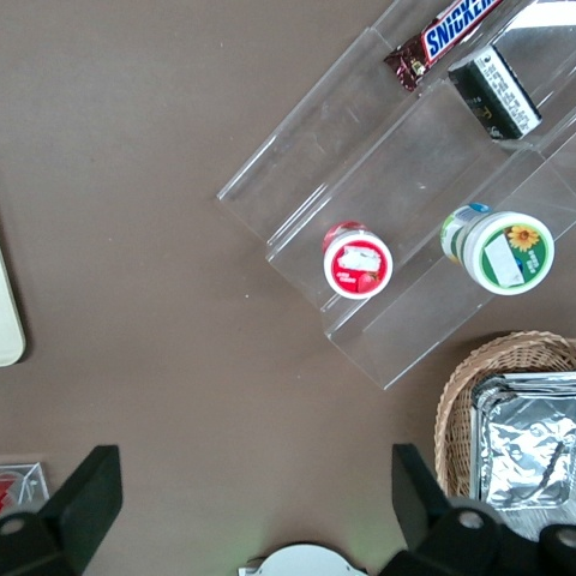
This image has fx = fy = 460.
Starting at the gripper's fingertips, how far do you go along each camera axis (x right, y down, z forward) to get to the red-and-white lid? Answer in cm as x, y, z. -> (6.5, -7.6, 21.4)
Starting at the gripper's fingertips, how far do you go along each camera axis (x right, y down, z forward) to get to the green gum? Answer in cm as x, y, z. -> (15.0, -7.8, 14.4)
